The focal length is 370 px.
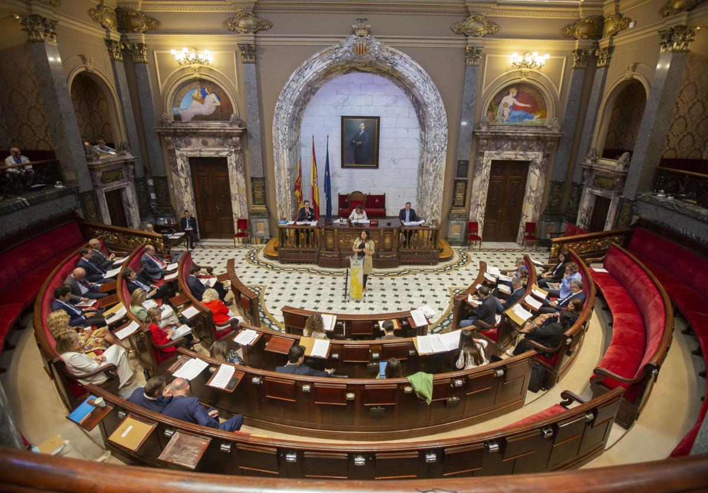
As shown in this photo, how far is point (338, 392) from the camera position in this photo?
14.3ft

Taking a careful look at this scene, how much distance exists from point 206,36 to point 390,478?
12.0 metres

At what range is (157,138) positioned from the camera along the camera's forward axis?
1153 centimetres

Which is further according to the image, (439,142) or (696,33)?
(439,142)

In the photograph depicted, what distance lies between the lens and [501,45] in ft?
35.3

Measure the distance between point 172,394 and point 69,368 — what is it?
1.71 meters

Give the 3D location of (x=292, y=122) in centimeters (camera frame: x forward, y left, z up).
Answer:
(1188, 200, 401)

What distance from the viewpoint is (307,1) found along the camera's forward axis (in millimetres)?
10305

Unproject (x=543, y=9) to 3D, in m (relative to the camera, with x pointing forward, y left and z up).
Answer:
(10.43, -5.41, 6.76)

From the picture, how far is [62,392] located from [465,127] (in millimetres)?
11275

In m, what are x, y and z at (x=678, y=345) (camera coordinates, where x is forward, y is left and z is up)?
(6.37, -5.66, -1.72)

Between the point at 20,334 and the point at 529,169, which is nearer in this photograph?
the point at 20,334

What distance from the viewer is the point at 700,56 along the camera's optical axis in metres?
8.34

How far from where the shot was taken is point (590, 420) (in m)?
3.98

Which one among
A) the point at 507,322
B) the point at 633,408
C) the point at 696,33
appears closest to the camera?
the point at 633,408

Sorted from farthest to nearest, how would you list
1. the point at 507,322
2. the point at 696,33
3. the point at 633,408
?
1. the point at 696,33
2. the point at 507,322
3. the point at 633,408

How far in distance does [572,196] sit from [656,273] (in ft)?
14.3

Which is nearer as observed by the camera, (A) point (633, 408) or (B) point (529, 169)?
(A) point (633, 408)

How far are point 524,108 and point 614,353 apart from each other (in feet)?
27.9

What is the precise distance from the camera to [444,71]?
10984mm

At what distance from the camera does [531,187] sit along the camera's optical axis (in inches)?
473

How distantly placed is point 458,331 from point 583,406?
1844mm

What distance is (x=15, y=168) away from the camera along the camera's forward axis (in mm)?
7984
